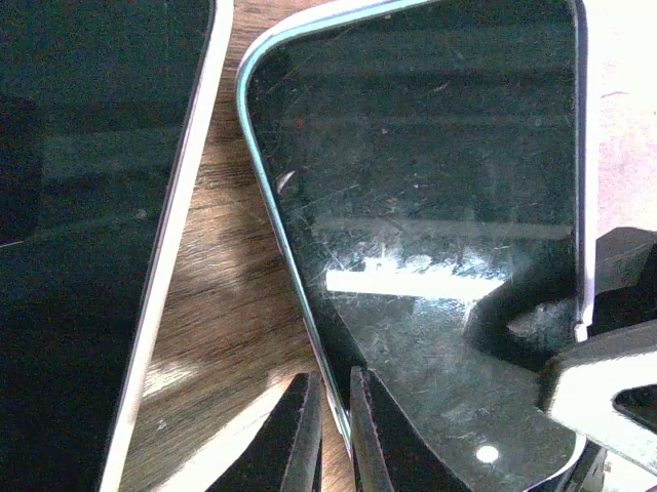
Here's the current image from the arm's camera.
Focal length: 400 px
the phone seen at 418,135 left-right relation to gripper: Right
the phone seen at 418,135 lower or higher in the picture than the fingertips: Higher
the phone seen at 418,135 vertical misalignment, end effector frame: Up by 58 mm
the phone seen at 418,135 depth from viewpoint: 85 mm
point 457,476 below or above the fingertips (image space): Below
